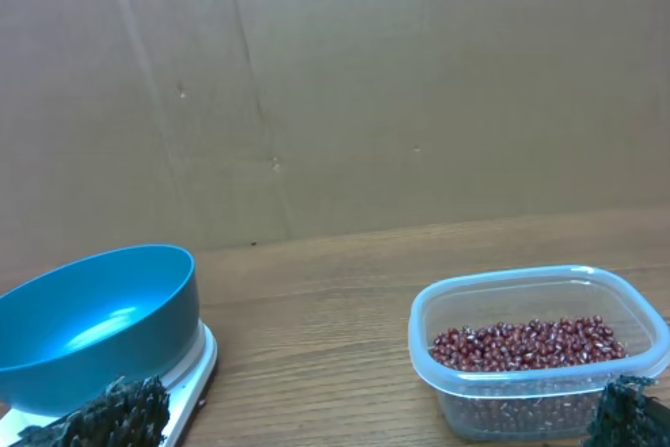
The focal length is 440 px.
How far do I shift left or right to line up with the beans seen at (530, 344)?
0.103 m to the right.
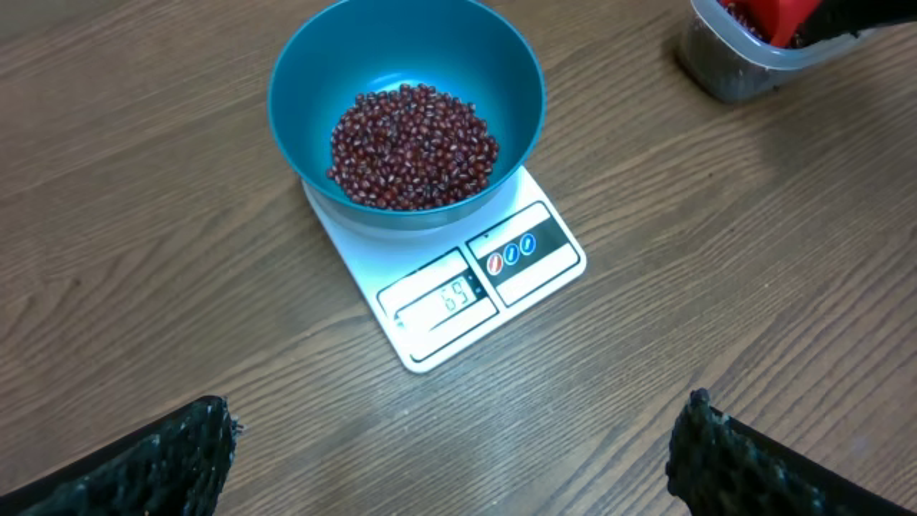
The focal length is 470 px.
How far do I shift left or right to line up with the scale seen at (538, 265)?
0.056 m to the right.
